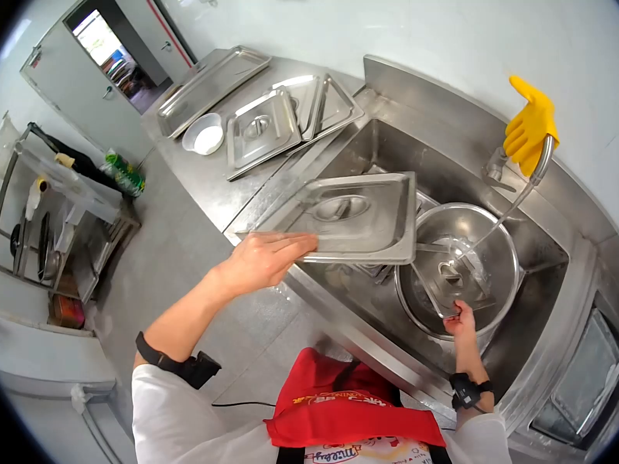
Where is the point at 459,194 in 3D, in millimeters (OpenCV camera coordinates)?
(509, -124, 688)

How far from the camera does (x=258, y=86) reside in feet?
2.90

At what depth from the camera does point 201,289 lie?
0.941 ft

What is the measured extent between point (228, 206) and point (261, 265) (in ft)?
1.51

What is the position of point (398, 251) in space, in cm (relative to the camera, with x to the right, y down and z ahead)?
(9.7, 2.2, 24.8)

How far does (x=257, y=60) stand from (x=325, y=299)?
1208mm

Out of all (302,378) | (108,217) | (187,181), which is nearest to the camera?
(302,378)

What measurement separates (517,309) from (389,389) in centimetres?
57.4

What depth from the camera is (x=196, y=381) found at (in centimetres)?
26.5

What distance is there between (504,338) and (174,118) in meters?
1.79

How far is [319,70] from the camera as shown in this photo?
0.73 m

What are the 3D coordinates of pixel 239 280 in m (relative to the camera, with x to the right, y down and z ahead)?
(-0.086, 0.060, 0.280)

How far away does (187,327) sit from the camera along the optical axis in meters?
0.26

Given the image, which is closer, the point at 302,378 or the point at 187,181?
the point at 302,378

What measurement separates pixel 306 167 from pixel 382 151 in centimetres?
35.4

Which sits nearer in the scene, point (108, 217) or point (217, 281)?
point (217, 281)

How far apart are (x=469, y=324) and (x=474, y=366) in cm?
11.7

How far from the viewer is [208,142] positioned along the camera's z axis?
758 mm

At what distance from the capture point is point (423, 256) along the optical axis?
0.75m

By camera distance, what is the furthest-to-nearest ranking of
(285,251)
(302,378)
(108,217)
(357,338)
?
(108,217)
(302,378)
(357,338)
(285,251)

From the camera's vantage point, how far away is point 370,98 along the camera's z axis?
0.72 meters

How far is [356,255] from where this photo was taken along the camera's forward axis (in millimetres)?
262
